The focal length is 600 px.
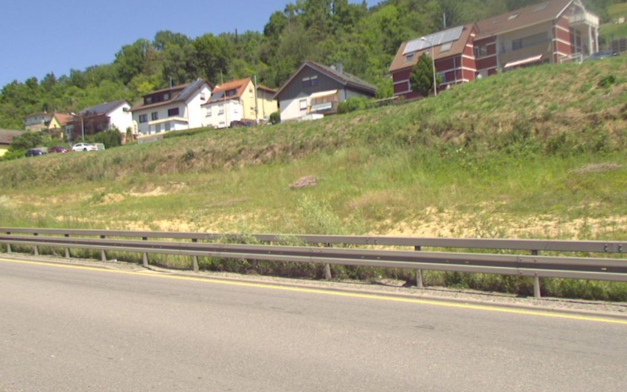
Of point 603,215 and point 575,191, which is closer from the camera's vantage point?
point 603,215

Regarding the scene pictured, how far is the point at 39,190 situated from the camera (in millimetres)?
71743

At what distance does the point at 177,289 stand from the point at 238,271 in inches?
85.4

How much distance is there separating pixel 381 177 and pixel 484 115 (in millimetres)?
7004

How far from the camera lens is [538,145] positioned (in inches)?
1122

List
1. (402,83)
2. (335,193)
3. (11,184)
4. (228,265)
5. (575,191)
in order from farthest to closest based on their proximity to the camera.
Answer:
(11,184), (402,83), (335,193), (575,191), (228,265)

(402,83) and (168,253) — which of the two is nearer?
(168,253)

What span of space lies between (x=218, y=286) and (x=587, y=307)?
21.4 feet

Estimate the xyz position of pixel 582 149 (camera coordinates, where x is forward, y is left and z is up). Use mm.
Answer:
(27103, -11743, 1971)

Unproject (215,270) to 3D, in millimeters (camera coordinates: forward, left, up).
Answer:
(14140, 2352, -1734)

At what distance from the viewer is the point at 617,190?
19.7m

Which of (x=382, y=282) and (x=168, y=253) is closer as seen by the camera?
(x=382, y=282)

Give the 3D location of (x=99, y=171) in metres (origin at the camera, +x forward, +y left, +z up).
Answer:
(69.12, 25.26, 2.88)

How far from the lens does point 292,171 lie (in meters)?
45.5

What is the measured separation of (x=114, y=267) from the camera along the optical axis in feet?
50.9

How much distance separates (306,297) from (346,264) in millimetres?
1444

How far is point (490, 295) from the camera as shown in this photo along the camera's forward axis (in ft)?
31.7

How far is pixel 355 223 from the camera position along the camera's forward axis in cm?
1248

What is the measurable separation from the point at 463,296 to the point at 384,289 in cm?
144

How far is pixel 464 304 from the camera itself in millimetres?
8906

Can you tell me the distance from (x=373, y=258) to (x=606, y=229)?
5.26m

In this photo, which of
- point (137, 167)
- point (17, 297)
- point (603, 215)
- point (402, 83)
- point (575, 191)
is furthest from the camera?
point (402, 83)

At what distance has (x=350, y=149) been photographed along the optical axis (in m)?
46.6
